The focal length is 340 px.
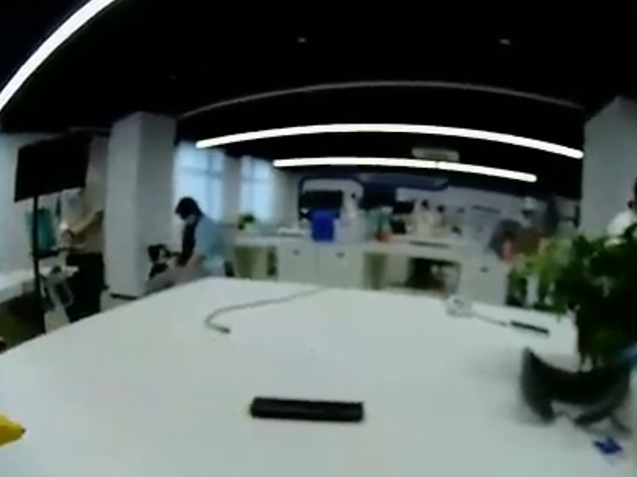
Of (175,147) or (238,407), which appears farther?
(175,147)

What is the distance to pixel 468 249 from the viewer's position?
2.818 metres

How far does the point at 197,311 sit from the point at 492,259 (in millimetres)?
2373

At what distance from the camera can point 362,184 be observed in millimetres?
4605

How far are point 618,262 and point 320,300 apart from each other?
807 mm

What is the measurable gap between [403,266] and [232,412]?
3.298 m

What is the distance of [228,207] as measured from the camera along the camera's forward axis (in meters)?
4.996

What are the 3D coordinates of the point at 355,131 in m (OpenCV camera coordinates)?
(0.461, -1.475, 4.503)

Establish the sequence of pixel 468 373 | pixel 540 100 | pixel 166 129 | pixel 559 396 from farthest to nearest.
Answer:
pixel 166 129
pixel 540 100
pixel 468 373
pixel 559 396

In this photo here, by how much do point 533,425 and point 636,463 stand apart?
0.165 meters

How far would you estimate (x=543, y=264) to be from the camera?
51.7cm

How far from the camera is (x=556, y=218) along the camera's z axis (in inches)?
135.24

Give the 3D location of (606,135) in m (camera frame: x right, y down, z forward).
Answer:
(2.579, -1.203, 2.323)

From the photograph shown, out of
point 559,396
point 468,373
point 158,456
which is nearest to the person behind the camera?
point 158,456

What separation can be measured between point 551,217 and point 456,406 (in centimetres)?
402.3

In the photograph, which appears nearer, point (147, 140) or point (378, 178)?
point (147, 140)

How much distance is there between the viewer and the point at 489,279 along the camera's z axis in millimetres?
2482

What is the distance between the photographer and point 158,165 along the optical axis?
4.059m

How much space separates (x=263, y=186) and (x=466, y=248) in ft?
10.597

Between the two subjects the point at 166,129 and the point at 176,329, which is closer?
the point at 176,329

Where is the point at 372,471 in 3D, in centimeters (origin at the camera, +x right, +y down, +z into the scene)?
(5.1, 23.3, 28.7)

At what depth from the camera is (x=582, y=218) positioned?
2814 millimetres

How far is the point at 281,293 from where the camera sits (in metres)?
1.113
